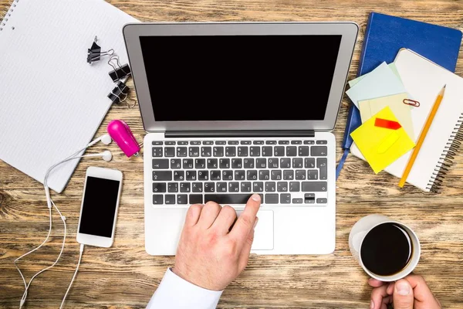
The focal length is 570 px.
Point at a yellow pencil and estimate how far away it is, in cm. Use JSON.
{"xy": [421, 137], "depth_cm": 88.4}
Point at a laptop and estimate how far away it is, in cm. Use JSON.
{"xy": [241, 124], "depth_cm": 84.8}
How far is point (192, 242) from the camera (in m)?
0.823
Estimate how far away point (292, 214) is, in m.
0.873
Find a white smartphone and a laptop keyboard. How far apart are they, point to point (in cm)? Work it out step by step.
White smartphone: pixel (99, 207), depth ≈ 89.4 cm
Laptop keyboard: pixel (239, 171), depth ≈ 86.5 cm
Offset in the image plane ≈ 22.6 cm
Depth offset = 89.4 − 86.5 = 2.9 cm
Total distance = √(offset in the image plane² + depth offset²) = √(22.6² + 2.9²) = 22.8 cm
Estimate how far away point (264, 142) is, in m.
0.865
